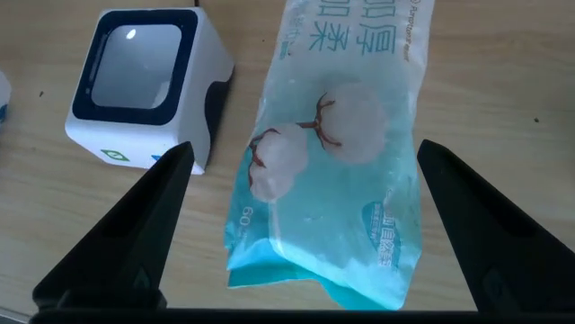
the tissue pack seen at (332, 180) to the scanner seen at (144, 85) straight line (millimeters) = 146
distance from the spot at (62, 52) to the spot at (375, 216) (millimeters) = 370
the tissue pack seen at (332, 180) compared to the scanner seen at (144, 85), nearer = tissue pack
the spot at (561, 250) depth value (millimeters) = 70
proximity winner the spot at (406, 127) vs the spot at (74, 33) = spot at (406, 127)
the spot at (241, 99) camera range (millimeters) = 258
